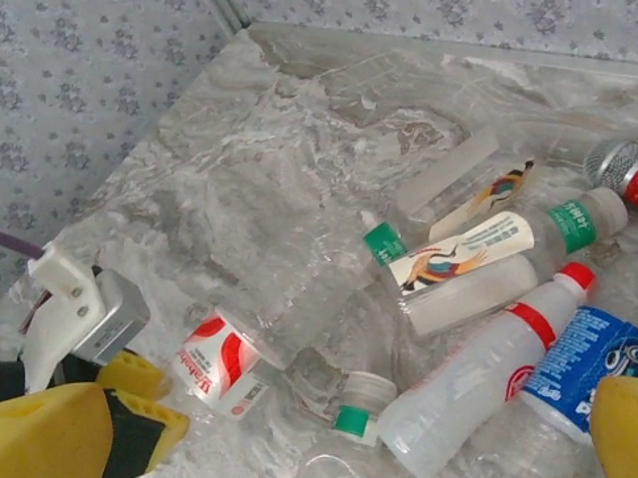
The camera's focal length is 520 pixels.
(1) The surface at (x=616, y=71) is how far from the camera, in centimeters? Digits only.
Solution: 52.1
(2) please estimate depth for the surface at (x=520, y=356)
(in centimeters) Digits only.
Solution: 36.3
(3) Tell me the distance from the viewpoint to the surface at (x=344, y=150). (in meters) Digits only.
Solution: 0.609
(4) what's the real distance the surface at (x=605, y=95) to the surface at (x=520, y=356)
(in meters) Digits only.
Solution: 0.309
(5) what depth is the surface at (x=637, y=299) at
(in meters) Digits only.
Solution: 0.393
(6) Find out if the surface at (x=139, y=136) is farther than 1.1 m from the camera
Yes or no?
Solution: No.
